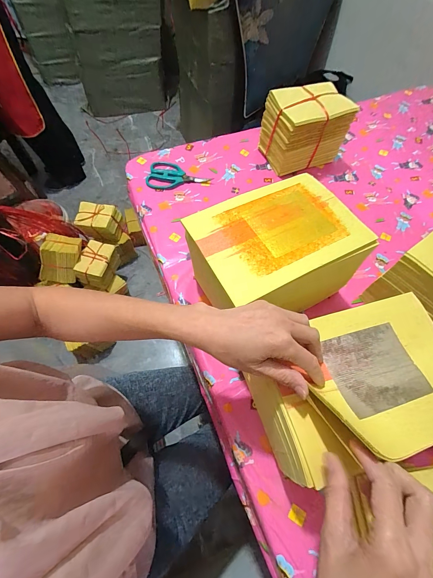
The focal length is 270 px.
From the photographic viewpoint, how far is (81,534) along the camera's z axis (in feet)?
0.695

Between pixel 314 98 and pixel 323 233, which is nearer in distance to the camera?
pixel 323 233

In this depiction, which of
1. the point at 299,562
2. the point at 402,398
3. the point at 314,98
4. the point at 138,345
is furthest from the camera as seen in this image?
the point at 138,345

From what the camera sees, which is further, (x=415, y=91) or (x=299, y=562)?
(x=415, y=91)

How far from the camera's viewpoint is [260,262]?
35.2 centimetres

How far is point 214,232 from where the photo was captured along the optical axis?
0.376 m

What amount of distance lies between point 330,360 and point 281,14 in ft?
4.076

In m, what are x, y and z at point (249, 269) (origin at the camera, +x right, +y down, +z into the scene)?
(0.042, -0.025, 0.347)

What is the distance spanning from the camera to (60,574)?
0.187 meters

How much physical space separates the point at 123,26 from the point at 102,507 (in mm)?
2179

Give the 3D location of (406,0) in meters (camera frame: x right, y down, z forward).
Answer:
(0.713, -1.085, 1.021)

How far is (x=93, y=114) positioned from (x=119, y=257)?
1322mm

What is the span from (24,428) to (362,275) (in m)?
0.565

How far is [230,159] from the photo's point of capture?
2.200ft

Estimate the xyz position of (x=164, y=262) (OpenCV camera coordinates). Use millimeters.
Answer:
(-103, -53, 541)

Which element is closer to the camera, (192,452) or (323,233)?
(323,233)

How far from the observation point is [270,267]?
34.8 cm

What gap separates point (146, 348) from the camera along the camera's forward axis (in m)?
1.228

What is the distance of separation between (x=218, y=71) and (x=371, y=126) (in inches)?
30.21

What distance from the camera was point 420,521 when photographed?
0.643 feet

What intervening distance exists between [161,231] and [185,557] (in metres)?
1.112

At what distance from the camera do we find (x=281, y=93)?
0.580m

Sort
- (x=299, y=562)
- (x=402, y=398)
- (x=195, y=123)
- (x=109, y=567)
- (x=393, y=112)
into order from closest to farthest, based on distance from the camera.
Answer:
(x=109, y=567) → (x=402, y=398) → (x=299, y=562) → (x=393, y=112) → (x=195, y=123)
